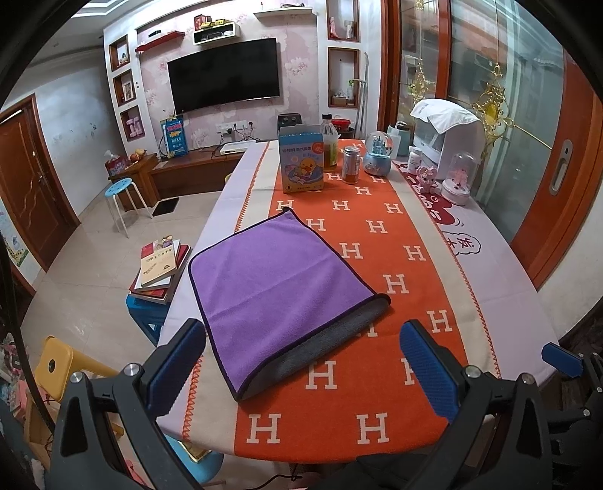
(1) Which is farther away in this picture, the tin @ (351, 163) or the purple towel @ (274, 287)? Format: JSON
Solution: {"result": "tin"}
(2) Which is farther away in this picture, the duck-print box @ (301, 158) or the bottle @ (331, 145)? Format: JSON
Solution: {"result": "bottle"}
(3) Which is farther away in this picture, the spot at pixel (192, 104) or the white appliance @ (444, 135)? Format: JSON
Solution: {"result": "spot at pixel (192, 104)"}
(4) Which is farther away in this picture, the snow globe @ (378, 154) or the spot at pixel (348, 251)? Format: JSON
Solution: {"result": "snow globe @ (378, 154)"}
